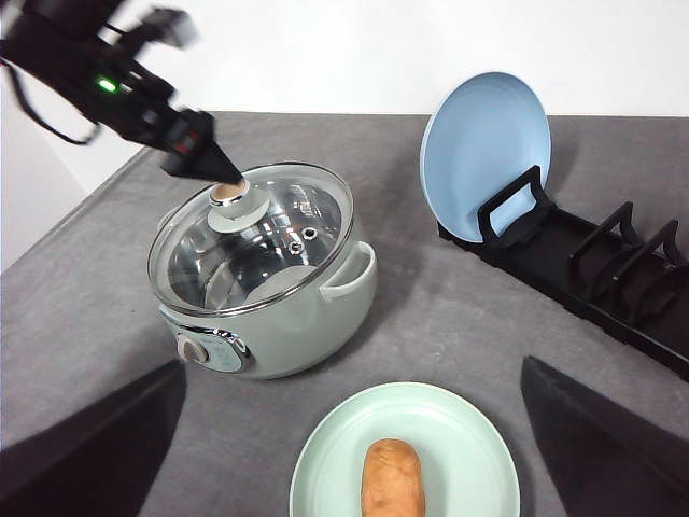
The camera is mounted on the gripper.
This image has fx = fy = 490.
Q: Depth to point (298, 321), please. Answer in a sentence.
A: Point (298, 321) sits about 48.4 centimeters away.
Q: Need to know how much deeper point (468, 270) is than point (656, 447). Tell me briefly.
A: 52.9 centimeters more distance.
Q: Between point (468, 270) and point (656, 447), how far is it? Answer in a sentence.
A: My estimate is 53.8 centimeters.
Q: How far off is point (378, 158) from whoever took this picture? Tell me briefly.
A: Approximately 82.2 centimeters.
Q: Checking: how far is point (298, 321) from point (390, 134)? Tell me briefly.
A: Close to 49.0 centimeters.
